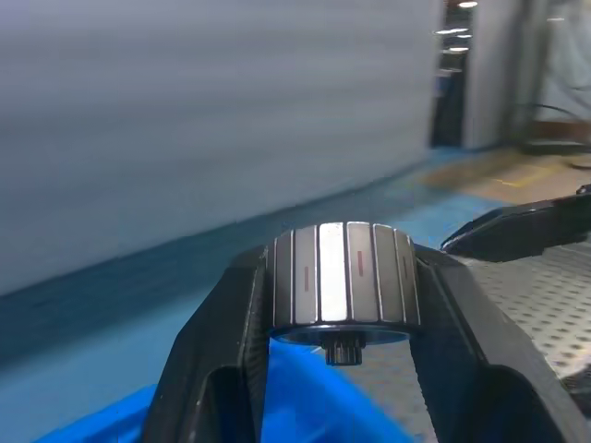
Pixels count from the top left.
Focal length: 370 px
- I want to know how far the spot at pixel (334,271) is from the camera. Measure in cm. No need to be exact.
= 8
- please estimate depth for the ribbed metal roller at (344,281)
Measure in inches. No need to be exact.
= 3
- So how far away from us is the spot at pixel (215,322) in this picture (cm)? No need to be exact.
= 7
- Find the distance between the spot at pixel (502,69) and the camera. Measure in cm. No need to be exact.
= 87
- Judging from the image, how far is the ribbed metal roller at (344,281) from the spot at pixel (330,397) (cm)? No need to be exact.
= 16
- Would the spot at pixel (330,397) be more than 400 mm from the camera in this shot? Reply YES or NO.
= NO
